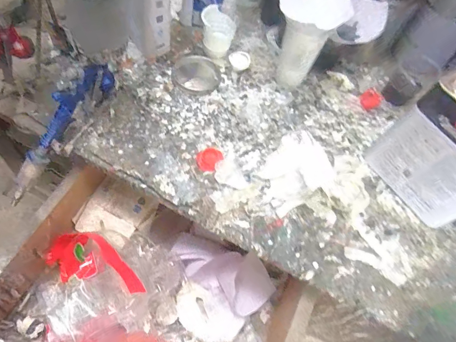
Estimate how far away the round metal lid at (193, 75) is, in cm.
69.5
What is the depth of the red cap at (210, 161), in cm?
59.5
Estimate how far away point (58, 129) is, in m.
0.588
